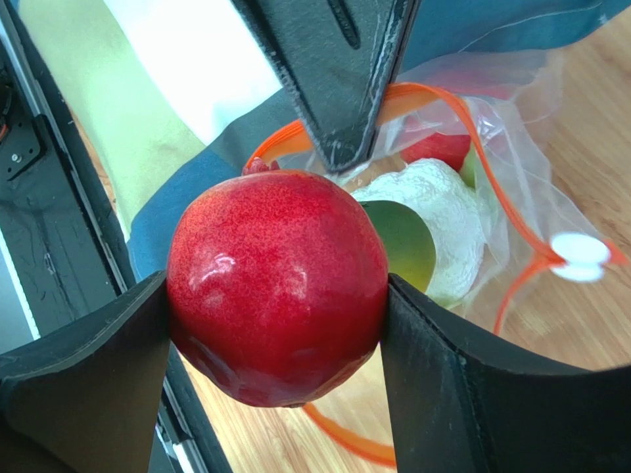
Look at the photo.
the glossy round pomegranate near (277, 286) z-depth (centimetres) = 10.9
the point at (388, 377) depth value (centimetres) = 13.1
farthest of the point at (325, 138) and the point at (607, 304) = point at (607, 304)
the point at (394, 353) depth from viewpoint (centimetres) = 12.4
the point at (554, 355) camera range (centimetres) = 33.1
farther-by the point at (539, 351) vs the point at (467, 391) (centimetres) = 25.6
